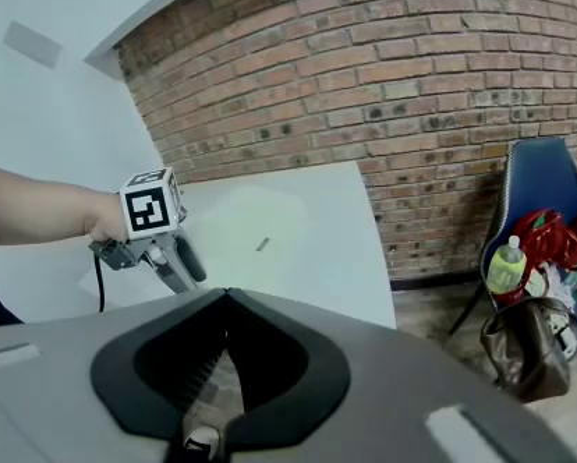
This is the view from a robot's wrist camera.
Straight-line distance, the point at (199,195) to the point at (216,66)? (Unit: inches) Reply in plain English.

18.8 inches

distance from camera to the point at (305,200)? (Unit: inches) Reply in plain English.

Approximately 23.3 inches.

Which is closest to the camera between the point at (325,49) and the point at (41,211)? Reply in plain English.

The point at (41,211) is closer to the camera.

